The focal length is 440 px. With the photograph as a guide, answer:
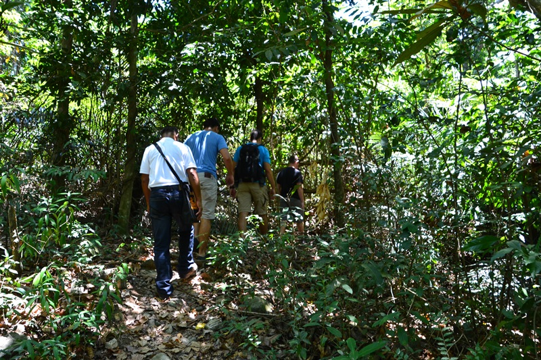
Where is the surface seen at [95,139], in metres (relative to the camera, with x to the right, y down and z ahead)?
(-2.97, -0.69, 7.46)

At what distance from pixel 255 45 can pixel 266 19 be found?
0.41 m

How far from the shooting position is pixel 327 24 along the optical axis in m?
4.57

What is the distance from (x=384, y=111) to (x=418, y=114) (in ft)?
1.10

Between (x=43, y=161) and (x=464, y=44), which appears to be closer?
(x=464, y=44)

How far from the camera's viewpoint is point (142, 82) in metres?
6.96

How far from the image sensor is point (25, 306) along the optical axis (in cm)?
401

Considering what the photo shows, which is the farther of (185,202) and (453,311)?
(185,202)

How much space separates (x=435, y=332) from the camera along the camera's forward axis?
4191 mm

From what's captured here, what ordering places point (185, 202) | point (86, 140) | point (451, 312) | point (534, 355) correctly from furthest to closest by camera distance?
point (86, 140), point (185, 202), point (451, 312), point (534, 355)

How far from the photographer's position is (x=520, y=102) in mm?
4102

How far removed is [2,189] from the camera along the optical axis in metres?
3.90

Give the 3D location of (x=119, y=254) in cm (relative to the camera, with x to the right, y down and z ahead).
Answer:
(-216, 106, 627)

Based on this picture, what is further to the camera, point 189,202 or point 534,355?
point 189,202

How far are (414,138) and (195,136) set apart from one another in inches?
122

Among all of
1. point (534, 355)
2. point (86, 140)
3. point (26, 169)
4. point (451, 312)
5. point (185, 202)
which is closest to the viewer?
point (534, 355)

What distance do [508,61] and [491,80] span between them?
1.11 meters

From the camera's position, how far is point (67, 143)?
5930 millimetres

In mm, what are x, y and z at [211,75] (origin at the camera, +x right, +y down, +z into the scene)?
(-933, -1652, 6918)

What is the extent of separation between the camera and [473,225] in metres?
4.34

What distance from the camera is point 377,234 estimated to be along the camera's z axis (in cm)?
488

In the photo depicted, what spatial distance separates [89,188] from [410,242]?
5630mm

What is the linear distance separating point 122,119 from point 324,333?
17.6ft
